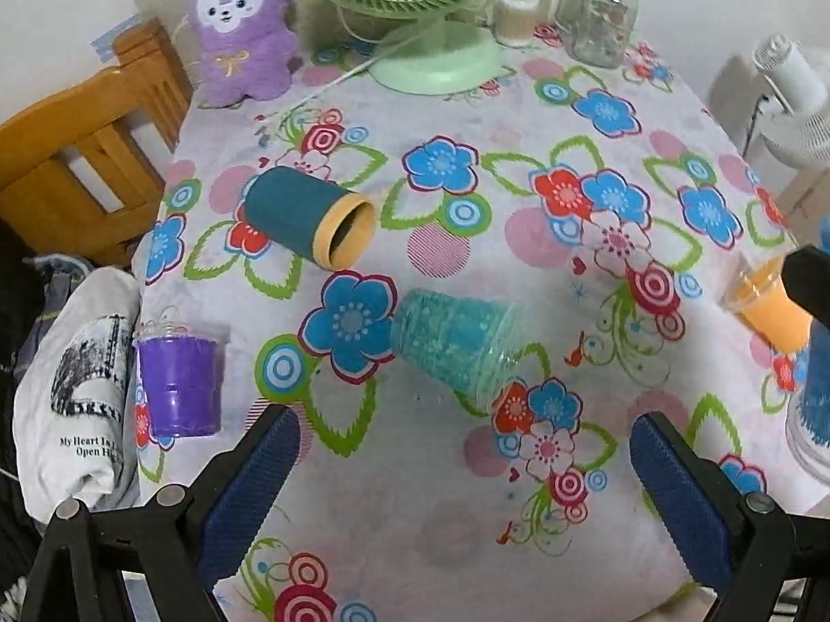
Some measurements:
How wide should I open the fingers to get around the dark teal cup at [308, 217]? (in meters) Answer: That'd be about 0.065m.
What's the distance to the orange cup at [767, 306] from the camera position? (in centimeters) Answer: Roughly 28.9cm from the viewpoint.
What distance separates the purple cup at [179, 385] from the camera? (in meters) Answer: Depth: 0.246m.
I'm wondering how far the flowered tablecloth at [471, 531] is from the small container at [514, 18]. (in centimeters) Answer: Close to 58.3cm.
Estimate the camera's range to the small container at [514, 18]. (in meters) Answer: Estimated at 0.476m.
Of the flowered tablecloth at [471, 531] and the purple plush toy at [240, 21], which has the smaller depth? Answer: I'd say the flowered tablecloth.
